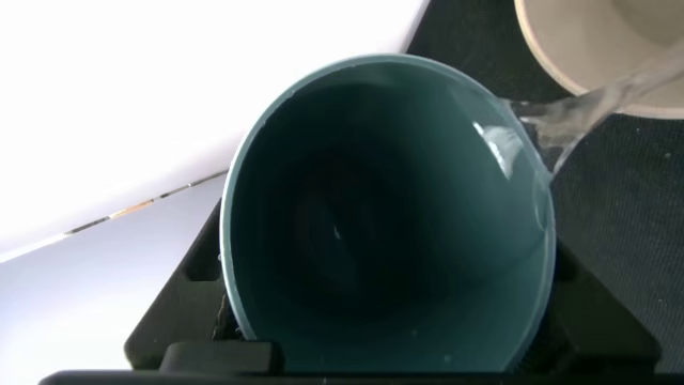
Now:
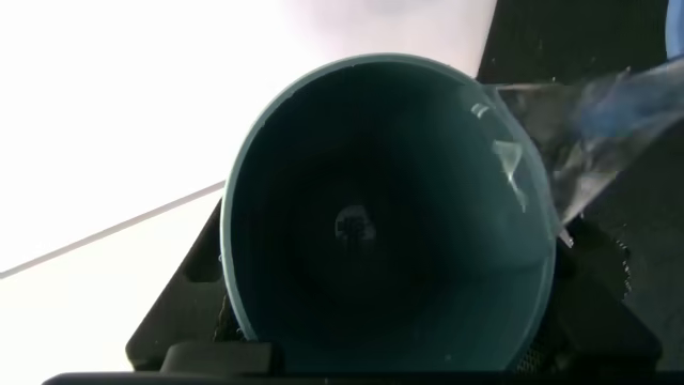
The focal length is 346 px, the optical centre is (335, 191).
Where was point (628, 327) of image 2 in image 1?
on the gripper
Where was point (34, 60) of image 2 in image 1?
out of view
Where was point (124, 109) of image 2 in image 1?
out of view
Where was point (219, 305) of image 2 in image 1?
on the gripper
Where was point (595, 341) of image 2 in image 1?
on the gripper
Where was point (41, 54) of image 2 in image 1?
out of view
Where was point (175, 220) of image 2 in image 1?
out of view
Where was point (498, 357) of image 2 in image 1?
on the gripper
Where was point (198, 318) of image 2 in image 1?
on the gripper
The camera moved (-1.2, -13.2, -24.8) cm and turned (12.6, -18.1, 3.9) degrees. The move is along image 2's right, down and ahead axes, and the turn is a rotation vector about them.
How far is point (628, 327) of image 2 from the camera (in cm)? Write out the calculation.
Same point in image 1: it moves with the camera, so can't triangulate
Depth ≈ 6.9 cm
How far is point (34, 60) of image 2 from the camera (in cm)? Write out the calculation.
Same point in image 1: out of view, so can't triangulate
Depth ≈ 28.1 cm
